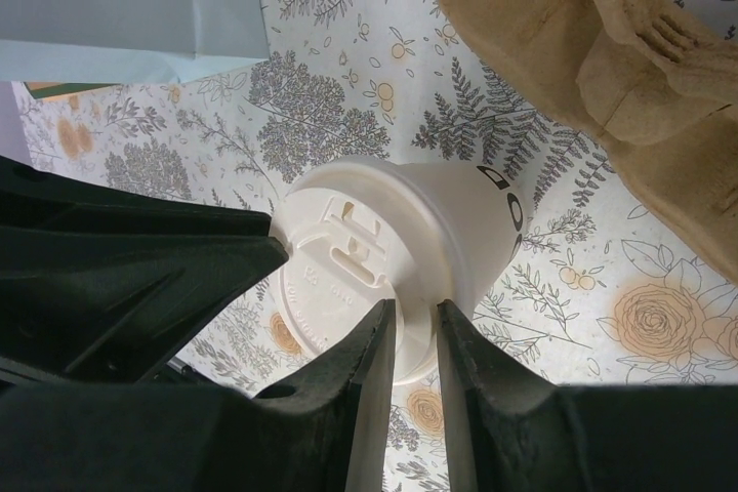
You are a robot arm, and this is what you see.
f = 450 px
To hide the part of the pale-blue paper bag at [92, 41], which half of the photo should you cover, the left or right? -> Left.
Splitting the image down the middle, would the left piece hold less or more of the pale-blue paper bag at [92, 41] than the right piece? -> More.
